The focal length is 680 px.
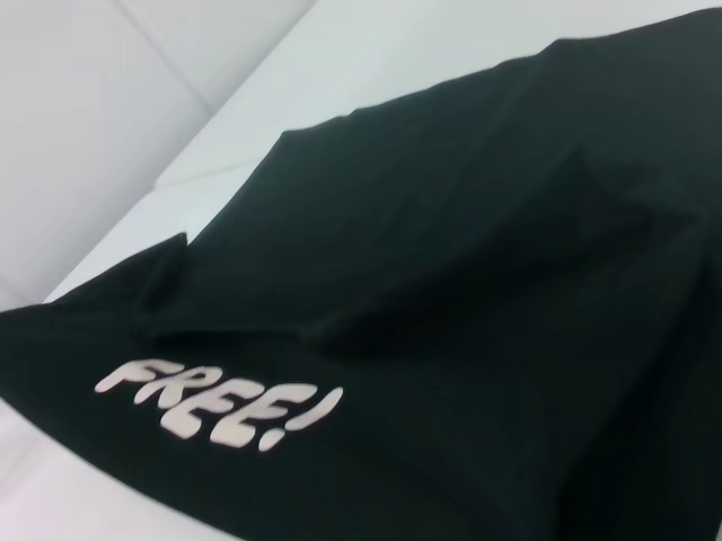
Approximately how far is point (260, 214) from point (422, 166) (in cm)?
17.5

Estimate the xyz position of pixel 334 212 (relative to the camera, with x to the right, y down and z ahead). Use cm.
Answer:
(-2.6, -4.6, 52.2)

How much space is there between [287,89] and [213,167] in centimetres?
14.5

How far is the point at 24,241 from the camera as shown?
89.3 cm

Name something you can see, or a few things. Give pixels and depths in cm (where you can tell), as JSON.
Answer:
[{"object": "shirt", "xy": [452, 259], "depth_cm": 37.0}, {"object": "lettering", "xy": [220, 407]}]

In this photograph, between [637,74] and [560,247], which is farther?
[637,74]

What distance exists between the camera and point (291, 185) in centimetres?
61.4

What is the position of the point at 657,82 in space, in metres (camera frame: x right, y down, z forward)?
(0.166, -0.109, 0.396)

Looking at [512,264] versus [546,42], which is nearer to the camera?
[512,264]

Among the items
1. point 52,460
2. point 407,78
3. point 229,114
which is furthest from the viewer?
point 229,114

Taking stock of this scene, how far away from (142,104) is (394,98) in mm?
507

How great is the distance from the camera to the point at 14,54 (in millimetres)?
871

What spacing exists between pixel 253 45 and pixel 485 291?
0.862 meters

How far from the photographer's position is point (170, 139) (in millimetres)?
1014

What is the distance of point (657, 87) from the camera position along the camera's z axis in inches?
15.48

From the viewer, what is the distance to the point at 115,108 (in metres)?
0.959

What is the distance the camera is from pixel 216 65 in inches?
41.52

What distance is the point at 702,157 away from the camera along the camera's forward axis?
331mm
